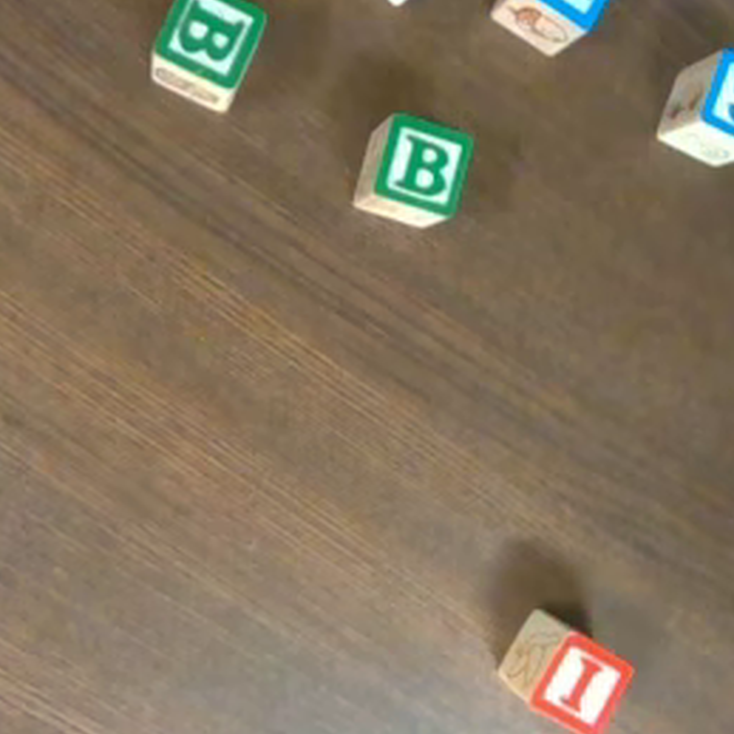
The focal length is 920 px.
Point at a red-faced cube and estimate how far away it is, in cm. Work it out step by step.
Location: (565, 675)
Opposite edges: (544, 711), (587, 639)
Size in pixels = sqrt((587 - 544)^2 + (711 - 639)^2) = 84 px
Actual size: about 3.0 cm
Depth = focal length * actual size / size in pixels = 920 * 3.0 / 84 = 32.9 cm
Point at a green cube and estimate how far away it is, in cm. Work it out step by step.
Location: (213, 32)
Opposite edges: (164, 22), (248, 64)
Size in pixels = sqrt((248 - 164)^2 + (64 - 22)^2) = 94 px
Actual size: about 3.1 cm
Depth = focal length * actual size / size in pixels = 920 * 3.1 / 94 = 30.3 cm
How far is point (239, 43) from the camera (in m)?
0.309
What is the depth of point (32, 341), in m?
0.328
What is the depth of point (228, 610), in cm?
33.9
